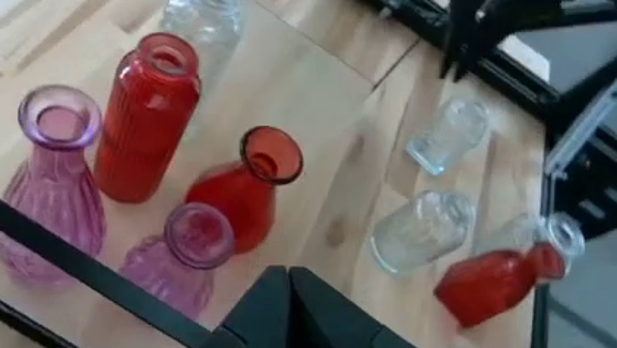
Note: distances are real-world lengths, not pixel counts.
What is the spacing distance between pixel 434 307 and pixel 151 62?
379 millimetres

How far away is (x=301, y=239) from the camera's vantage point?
1.332 feet

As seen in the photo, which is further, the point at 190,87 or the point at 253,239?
the point at 253,239

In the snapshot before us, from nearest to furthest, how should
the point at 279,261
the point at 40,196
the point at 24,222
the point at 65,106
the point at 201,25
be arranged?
1. the point at 24,222
2. the point at 65,106
3. the point at 40,196
4. the point at 201,25
5. the point at 279,261

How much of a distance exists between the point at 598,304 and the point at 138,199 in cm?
226.8

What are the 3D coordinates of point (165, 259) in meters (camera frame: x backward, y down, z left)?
(-0.243, 0.045, 0.076)

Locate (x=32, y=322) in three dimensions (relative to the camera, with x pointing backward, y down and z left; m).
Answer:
(-0.275, 0.094, 0.174)

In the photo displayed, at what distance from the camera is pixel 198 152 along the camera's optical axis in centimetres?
39.9

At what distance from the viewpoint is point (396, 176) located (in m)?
0.57

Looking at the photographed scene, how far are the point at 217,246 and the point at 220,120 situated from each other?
20.9 cm

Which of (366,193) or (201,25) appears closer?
(201,25)

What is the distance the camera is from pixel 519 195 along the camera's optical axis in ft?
2.19

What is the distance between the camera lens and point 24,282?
0.28m

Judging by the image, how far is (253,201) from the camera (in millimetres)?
314

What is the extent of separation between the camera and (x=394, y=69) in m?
0.68

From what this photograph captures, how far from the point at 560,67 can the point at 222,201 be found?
30.89 inches

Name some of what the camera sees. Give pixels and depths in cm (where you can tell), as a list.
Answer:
- tall red vase (144, 117): 26.8 cm
- pink ribbed vase (56, 189): 22.5 cm
- smaller pink vase (183, 252): 22.8 cm
- clear vase (199, 15)
- round-bellied red vase (249, 189): 30.7 cm

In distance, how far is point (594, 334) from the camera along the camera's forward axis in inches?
78.37
